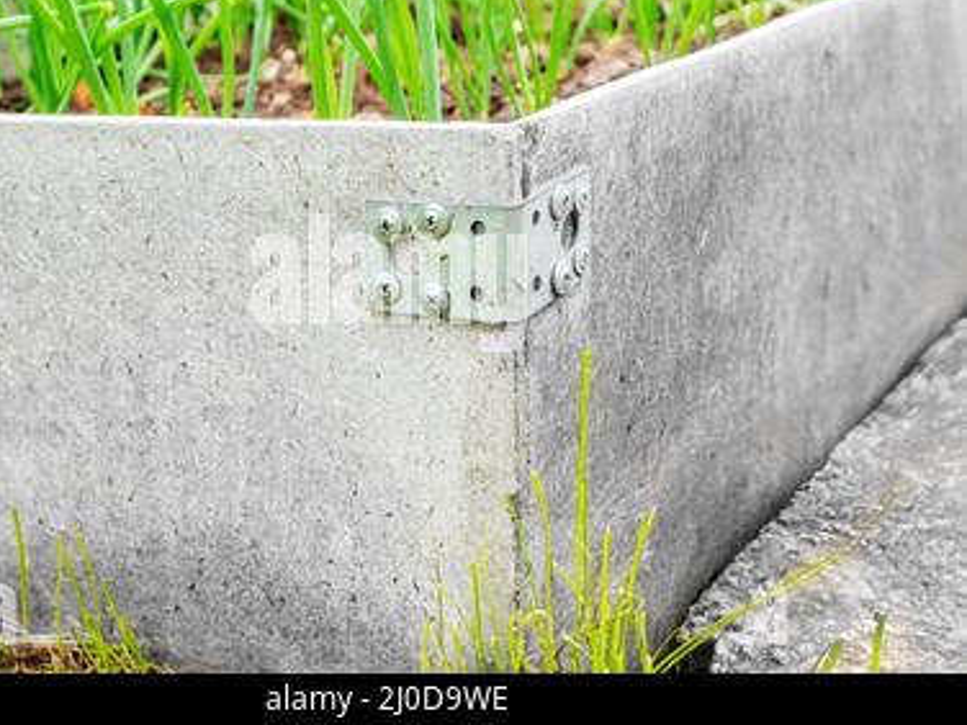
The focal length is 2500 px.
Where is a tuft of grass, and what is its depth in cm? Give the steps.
Location: (590, 608)
Edges: (425, 618), (847, 551)
Apparent span = √((847 - 425)² + (618 - 551)²) = 427 px
Actual span ≈ 14.0 cm
Depth = focal length × actual span / apparent span = 2500 × 14.0 / 427 = 82.0 cm
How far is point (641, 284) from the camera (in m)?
0.887
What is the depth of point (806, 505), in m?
1.063
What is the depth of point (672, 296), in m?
0.916
